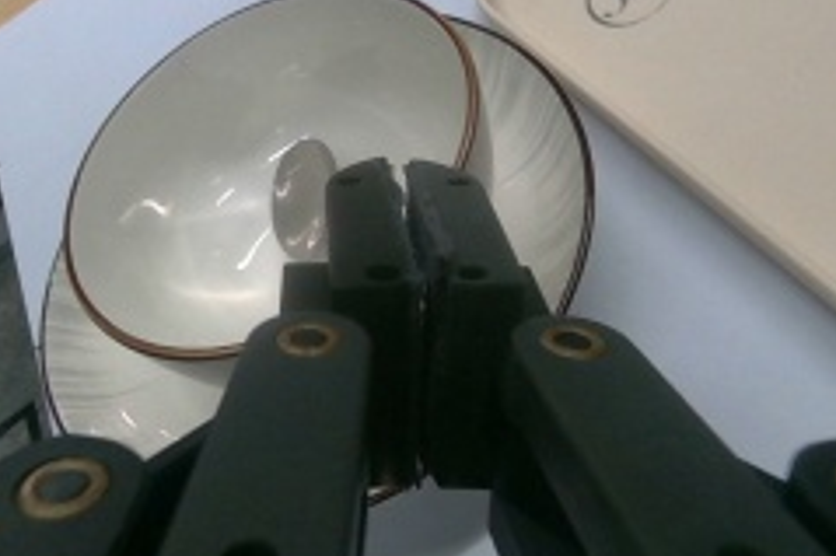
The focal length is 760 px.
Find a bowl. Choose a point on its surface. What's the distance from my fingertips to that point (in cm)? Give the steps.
Where the fingertips would meet: pixel (380, 212), depth ≈ 10.8 cm
Bowl: pixel (334, 68), depth ≈ 22.4 cm
Forward = object depth − fingertip depth = 22.4 − 10.8 = 11.6 cm
Right of the fingertips ≈ -0.8 cm
Down from the fingertips ≈ -4.7 cm
Total distance = √(forward² + right² + down²) = √(11.6² + (-0.8)² + (-4.7)²) = 12.5 cm
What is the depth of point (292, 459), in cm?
6.2
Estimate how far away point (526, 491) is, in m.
0.08
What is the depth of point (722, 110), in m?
0.23
